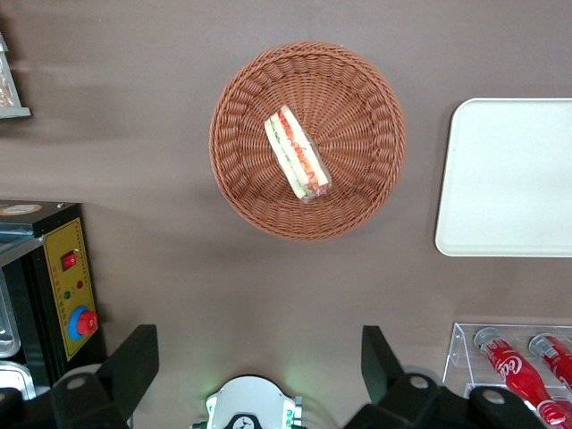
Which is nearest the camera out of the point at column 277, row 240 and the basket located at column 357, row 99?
The basket located at column 357, row 99
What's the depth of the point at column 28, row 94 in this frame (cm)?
55.9 cm
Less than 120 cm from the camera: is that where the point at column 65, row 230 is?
Yes
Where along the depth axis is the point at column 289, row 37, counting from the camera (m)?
0.522 m
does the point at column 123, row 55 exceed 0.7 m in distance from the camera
No
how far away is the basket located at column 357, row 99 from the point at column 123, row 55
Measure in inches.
14.6 in
